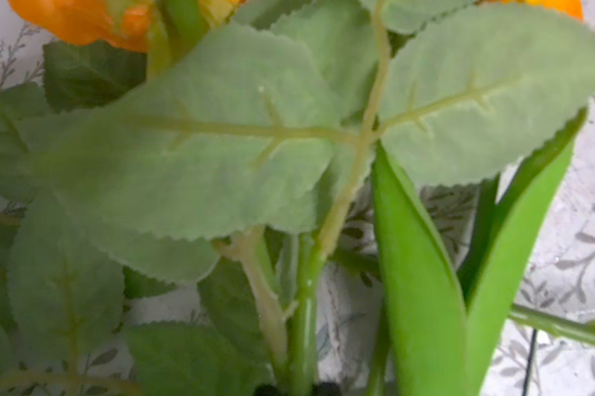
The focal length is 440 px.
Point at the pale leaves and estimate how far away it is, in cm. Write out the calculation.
Position in the image: (466, 103)
Edge pixels: (437, 22), (541, 146)
Apparent size = sqrt((541 - 437)^2 + (146 - 22)^2) = 162 px
Real size ≈ 3.2 cm
Distance from the camera = focal length * real size / apparent size = 440 * 3.2 / 162 = 8.7 cm
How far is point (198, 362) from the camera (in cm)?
12.4
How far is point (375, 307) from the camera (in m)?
0.141
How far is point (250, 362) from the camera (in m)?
0.126
